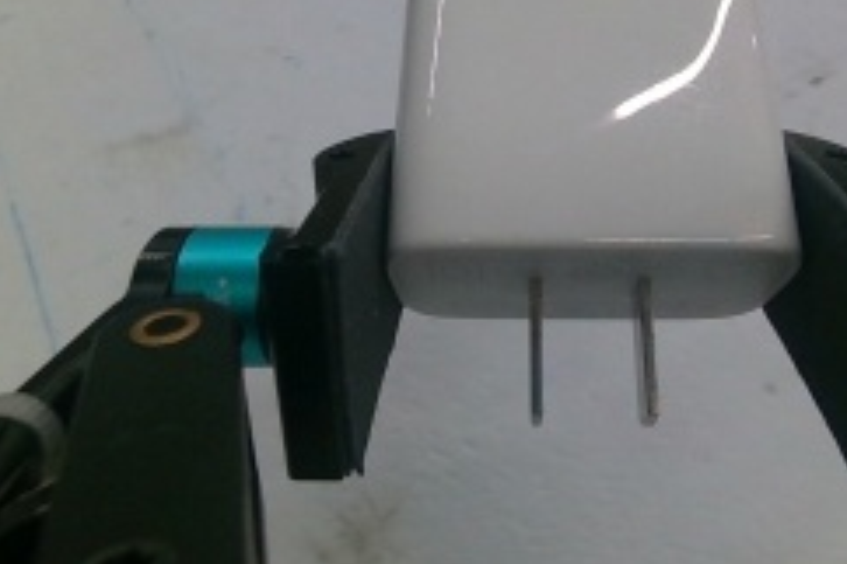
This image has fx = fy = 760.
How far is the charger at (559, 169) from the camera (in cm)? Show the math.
Actual size ~ 4.7 cm
Edge pixels: (397, 169), (785, 169)
Size in the image = 785 - 397 = 388 px
Distance from the camera = focal length * actual size / size in the image = 760 * 4.7 / 388 = 9.2 cm
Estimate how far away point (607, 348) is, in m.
0.190
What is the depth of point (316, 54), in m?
0.253
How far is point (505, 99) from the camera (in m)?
0.096
